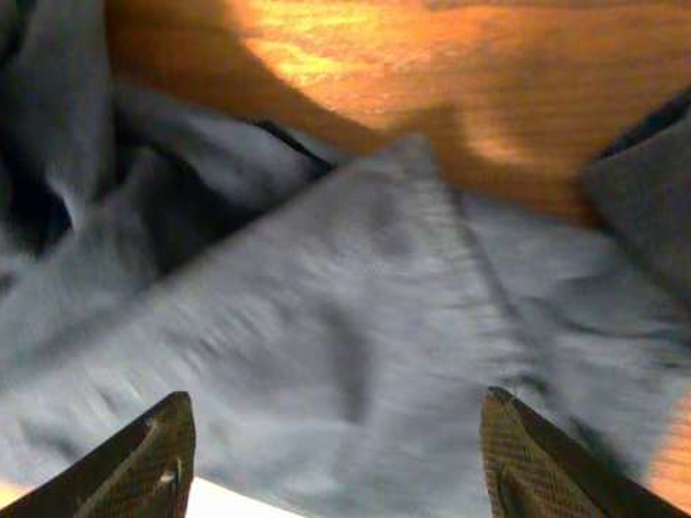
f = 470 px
1. How far away does point <542, 84> sit from the point where this was shot? (Unit: meters) Answer in a sentence.
Its depth is about 0.157 meters.
2. Does the camera see point <150, 348> at a greater distance than point <350, 210>?
Yes.
3. What's the depth to point <462, 400>? (Unit: meters) Tell me briefly.
Around 0.183 meters.
4. What's the camera's distance to point <45, 69>? (Unit: meters) Tell me briefly.
About 0.181 meters.
5. Let me know the depth of point <235, 325>. (Unit: meters) Answer in a sentence.
I'd estimate 0.186 meters.
6. Guess how far point <347, 245> is from the lens. (Unit: meters) Answer in a sentence.
I'd estimate 0.172 meters.
